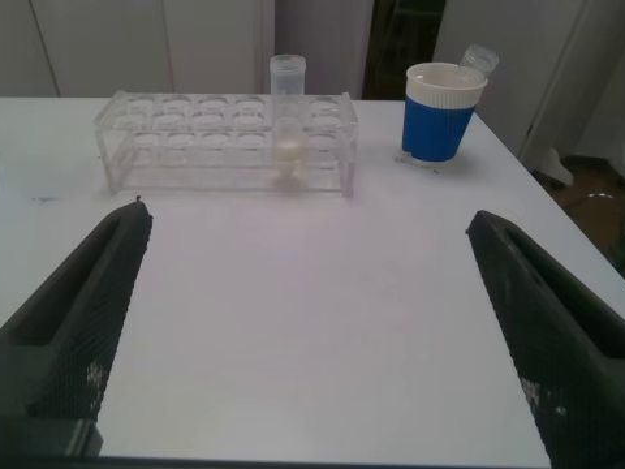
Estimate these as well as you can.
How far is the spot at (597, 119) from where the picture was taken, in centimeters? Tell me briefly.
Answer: Seen from the camera, the spot at (597, 119) lies at a depth of 185.2 centimeters.
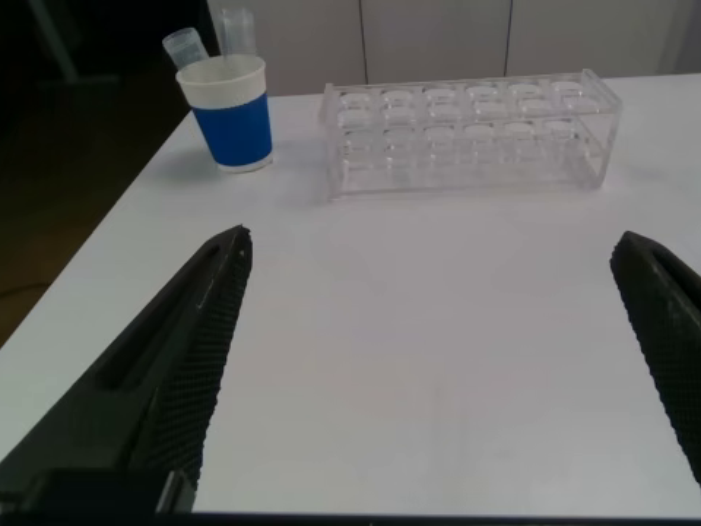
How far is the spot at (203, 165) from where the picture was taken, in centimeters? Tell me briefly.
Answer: Seen from the camera, the spot at (203, 165) lies at a depth of 48.9 centimeters.
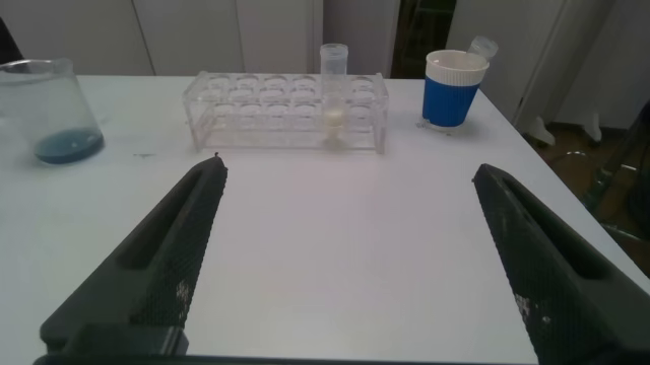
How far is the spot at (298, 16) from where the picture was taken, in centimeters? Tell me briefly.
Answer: Seen from the camera, the spot at (298, 16) lies at a depth of 102.2 centimeters.
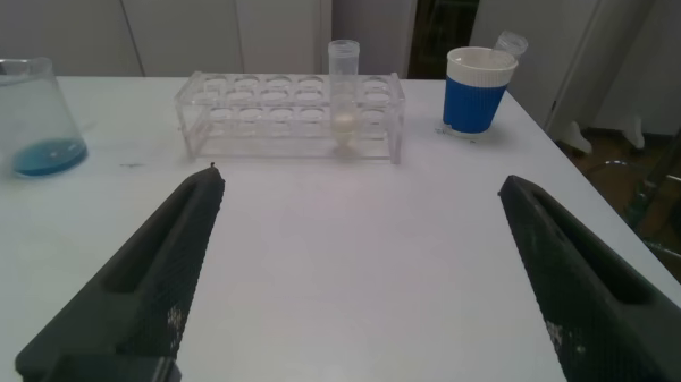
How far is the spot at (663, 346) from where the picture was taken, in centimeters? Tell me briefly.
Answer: Seen from the camera, the spot at (663, 346) lies at a depth of 6.6 centimeters.
